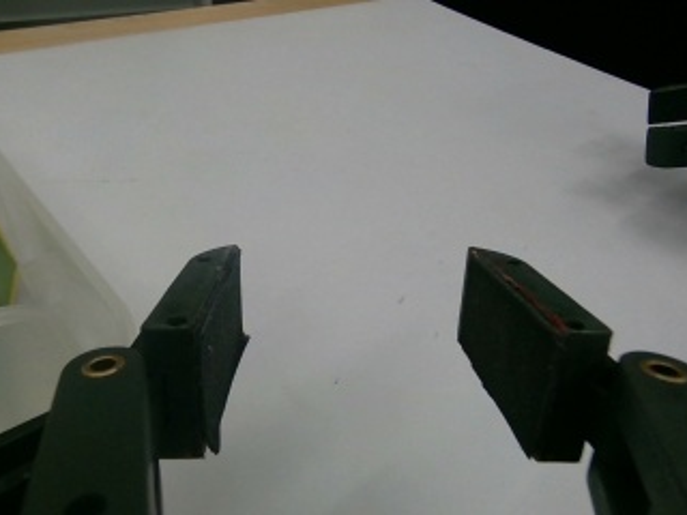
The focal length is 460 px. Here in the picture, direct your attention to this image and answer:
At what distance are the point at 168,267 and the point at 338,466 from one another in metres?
0.11

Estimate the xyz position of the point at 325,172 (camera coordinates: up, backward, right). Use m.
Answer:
(0.050, -0.276, -0.011)

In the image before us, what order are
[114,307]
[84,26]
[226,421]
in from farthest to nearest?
1. [84,26]
2. [114,307]
3. [226,421]

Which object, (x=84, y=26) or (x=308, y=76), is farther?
(x=84, y=26)

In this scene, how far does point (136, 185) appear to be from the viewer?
23.8 cm

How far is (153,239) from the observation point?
21.3 centimetres

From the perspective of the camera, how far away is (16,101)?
27.3 centimetres

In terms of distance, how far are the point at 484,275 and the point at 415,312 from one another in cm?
12.1

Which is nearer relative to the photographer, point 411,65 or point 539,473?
point 539,473

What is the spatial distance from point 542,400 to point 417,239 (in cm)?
17.5

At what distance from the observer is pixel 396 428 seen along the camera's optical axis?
170 millimetres

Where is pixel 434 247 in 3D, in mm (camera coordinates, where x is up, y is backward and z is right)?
(5, -245, 47)

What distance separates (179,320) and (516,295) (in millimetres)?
57

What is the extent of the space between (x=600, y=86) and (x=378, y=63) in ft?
0.68

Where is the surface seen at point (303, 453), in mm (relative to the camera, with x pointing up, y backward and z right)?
(-67, -157, -14)

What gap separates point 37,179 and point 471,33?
0.45 m

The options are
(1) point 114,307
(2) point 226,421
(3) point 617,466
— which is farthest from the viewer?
(1) point 114,307

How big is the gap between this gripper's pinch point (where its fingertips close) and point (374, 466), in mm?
81

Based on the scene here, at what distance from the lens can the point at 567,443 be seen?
7.7cm

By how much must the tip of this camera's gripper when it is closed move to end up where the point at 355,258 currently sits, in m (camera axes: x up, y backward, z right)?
(0.006, -0.116, 0.005)

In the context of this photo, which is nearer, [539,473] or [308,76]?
[539,473]

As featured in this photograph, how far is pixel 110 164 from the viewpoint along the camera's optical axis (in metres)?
0.25

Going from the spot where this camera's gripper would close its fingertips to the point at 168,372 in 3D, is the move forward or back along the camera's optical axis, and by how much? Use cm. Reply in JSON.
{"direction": "back", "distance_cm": 4.3}

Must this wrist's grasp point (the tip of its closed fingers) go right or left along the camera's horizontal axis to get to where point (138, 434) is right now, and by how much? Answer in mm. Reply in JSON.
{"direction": "left", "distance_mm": 25}

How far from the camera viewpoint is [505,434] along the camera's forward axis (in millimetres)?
176

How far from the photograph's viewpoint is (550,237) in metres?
0.27

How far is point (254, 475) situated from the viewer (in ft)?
0.49
